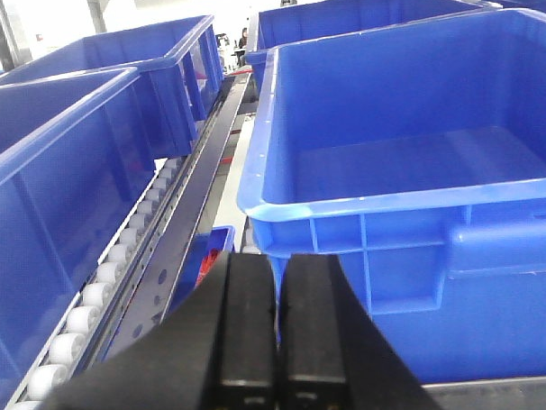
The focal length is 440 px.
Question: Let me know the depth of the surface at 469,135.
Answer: 24.6 in

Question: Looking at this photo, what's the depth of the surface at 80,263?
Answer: 19.2 in

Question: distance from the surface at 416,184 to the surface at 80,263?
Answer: 15.8 in

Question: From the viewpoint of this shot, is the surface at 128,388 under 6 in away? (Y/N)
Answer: Y

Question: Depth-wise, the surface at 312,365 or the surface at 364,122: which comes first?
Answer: the surface at 312,365

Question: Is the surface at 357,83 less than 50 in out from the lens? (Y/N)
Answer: Y

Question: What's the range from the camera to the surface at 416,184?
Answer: 21.7 in

